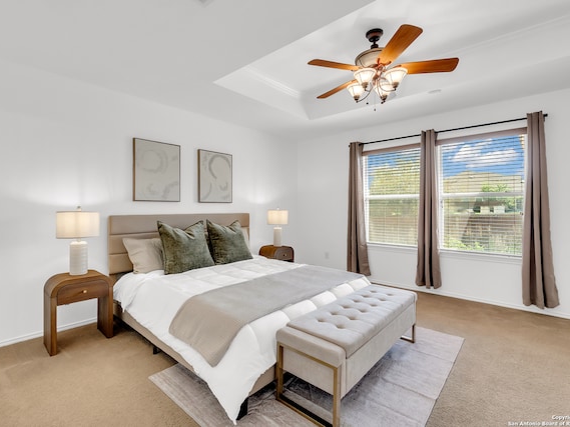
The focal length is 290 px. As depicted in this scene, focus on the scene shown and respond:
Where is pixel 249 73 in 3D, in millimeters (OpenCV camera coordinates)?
(-406, -1600, 3336)

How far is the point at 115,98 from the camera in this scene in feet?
10.4

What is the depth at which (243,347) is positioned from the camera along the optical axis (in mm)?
1728

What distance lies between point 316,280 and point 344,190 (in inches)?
104

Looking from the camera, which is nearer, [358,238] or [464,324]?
[464,324]

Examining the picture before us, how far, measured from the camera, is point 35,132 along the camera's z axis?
2651 millimetres

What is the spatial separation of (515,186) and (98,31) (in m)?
4.61

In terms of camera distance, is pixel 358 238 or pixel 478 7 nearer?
pixel 478 7

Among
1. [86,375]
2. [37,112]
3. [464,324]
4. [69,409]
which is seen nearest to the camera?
[69,409]

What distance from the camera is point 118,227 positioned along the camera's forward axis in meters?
3.14

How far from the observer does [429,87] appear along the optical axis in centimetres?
328

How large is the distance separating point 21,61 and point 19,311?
7.37 feet

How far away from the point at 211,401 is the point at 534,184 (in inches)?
155

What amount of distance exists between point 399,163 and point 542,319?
2.55 metres

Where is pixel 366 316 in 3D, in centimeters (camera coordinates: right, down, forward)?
(56, 71, 205)

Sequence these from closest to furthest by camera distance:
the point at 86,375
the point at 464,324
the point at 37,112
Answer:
1. the point at 86,375
2. the point at 37,112
3. the point at 464,324

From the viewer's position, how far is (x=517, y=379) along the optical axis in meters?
2.17

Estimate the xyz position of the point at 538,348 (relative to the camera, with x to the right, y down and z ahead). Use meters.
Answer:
(2.21, 1.18, 2.66)

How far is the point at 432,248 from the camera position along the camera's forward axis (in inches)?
161

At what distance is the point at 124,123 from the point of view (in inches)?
127

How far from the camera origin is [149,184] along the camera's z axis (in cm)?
343

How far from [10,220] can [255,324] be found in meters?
2.45

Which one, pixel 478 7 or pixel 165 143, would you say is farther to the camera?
pixel 165 143
